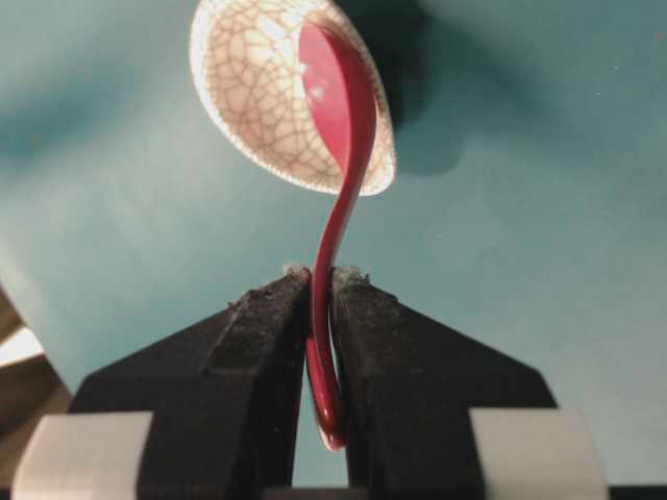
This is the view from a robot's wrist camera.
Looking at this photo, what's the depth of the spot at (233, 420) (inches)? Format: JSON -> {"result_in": 3.2}
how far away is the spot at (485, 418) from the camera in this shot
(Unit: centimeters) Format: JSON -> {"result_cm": 7.7}
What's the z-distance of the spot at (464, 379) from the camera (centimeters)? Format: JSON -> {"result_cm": 8.5}
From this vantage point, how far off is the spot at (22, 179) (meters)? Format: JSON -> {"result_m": 0.351}
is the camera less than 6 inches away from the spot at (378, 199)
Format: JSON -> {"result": false}
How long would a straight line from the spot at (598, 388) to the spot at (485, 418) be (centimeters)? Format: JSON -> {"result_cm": 18.9}
